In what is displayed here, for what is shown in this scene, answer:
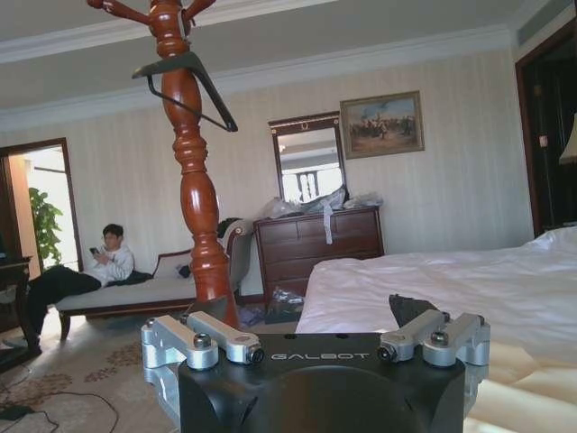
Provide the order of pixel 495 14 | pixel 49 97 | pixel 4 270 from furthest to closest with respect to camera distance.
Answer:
1. pixel 49 97
2. pixel 495 14
3. pixel 4 270

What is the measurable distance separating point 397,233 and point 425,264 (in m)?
2.299

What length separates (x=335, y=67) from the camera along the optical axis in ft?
12.228

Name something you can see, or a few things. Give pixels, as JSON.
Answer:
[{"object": "clothes hanger", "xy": [186, 80]}]

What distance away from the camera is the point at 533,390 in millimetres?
443

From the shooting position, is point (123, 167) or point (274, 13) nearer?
point (274, 13)

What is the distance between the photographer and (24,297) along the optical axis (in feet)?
9.748

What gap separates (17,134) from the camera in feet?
13.498

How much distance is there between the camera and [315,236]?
10.866 feet

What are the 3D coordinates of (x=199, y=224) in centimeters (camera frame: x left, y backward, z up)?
(19.5, -76.6, -0.7)

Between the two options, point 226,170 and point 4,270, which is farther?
point 226,170

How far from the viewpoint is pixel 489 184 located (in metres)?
3.597

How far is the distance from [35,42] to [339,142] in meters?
2.840

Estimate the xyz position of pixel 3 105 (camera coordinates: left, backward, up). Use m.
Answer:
(3.175, -3.900, 1.283)

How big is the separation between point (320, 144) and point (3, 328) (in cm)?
331.6

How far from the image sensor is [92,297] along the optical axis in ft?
10.878

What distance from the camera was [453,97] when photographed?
11.859 ft

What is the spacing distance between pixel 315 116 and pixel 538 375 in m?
3.485
